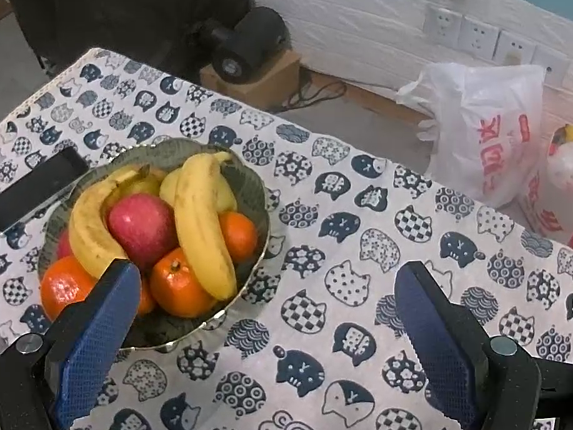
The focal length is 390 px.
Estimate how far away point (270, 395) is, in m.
0.27
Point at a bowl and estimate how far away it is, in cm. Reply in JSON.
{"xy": [154, 330], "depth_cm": 33.0}
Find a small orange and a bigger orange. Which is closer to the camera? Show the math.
Small orange: pixel (175, 287), depth ~ 30.3 cm
Bigger orange: pixel (64, 285), depth ~ 26.2 cm
Depths: 26.2 < 30.3
Closer to the camera: bigger orange
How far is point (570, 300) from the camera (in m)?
0.28
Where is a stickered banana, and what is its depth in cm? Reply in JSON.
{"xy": [196, 217], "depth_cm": 30.0}
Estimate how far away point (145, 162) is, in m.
0.42
